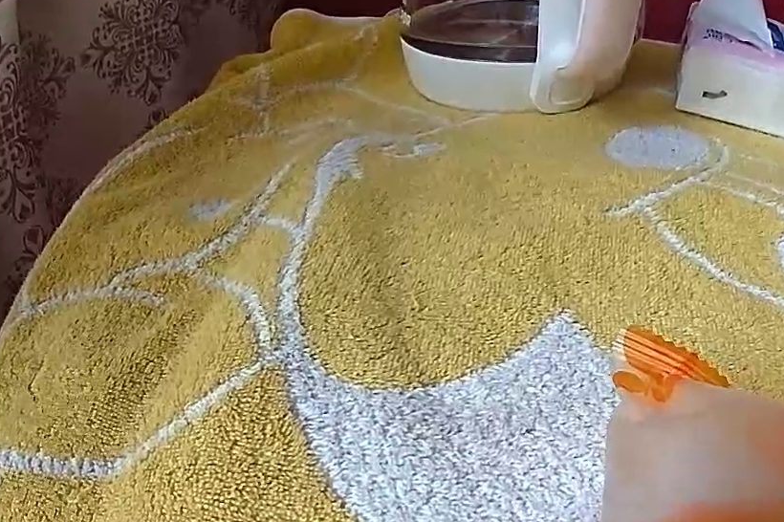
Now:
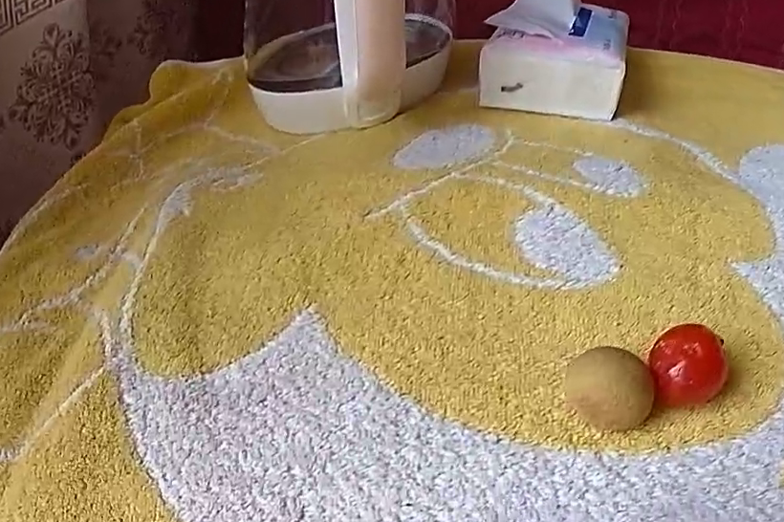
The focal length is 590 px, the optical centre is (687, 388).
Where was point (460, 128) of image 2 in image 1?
[664, 129]
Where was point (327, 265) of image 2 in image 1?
[572, 264]
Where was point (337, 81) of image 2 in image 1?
[519, 56]
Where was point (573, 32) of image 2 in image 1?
[775, 45]
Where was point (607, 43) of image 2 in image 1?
out of view
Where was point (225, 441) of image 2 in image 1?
[484, 482]
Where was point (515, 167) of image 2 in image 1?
[756, 183]
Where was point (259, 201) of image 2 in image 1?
[452, 176]
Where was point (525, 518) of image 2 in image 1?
out of view
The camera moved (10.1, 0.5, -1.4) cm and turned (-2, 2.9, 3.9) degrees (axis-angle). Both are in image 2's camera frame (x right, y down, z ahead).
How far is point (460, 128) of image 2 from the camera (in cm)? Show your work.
Same point in image 1: (664, 129)
Lens distortion: too large to triangulate
Depth by eye ≈ 31.6 cm
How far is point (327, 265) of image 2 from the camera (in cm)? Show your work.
Same point in image 1: (572, 264)
Lens distortion: too large to triangulate
Depth by eye ≈ 21.7 cm
